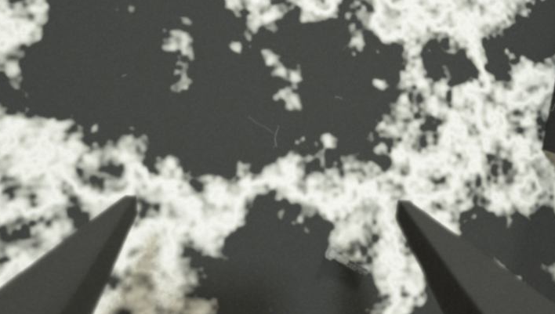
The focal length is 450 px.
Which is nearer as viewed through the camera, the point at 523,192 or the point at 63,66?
the point at 63,66

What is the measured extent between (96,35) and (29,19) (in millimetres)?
27

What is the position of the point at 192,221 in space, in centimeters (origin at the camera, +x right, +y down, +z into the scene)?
(-3.4, 2.6, 18.0)

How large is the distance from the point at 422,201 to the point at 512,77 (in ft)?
0.241

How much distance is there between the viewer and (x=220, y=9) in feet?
0.624

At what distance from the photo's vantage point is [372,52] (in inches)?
7.93

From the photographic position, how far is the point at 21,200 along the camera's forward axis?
169mm

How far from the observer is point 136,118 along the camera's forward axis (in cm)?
18.0

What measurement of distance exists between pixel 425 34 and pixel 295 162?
8.5cm

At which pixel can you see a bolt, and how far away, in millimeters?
(345, 261), 187 millimeters

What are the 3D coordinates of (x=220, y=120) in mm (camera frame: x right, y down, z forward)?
(-24, -15, 186)

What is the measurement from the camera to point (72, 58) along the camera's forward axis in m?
0.177

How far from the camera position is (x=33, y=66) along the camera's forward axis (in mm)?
174

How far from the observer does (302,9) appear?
197mm

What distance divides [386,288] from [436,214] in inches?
1.53

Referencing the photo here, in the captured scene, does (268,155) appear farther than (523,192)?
No

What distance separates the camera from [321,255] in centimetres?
18.9
